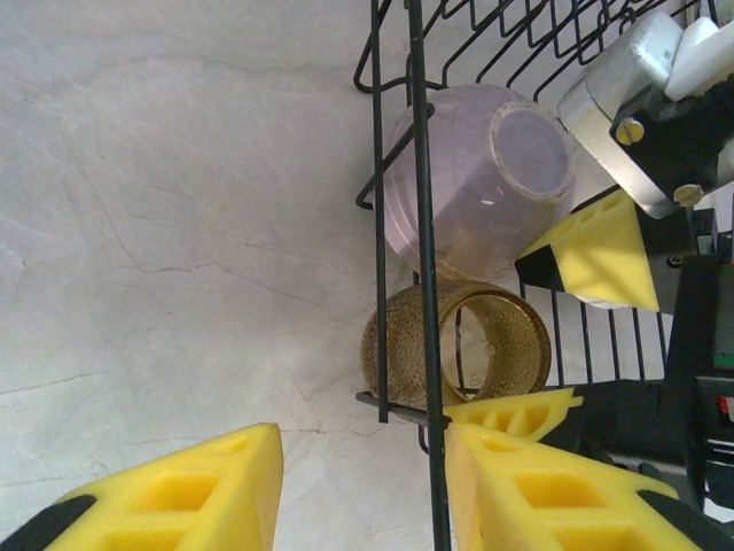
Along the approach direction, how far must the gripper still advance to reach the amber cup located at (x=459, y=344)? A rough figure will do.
6 in
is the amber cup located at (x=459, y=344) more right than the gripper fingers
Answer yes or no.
Yes
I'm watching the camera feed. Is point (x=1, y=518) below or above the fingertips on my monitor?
Below
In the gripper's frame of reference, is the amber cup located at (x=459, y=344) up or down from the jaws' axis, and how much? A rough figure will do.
Down: 3 in
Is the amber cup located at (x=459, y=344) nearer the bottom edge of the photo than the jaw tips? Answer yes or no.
No
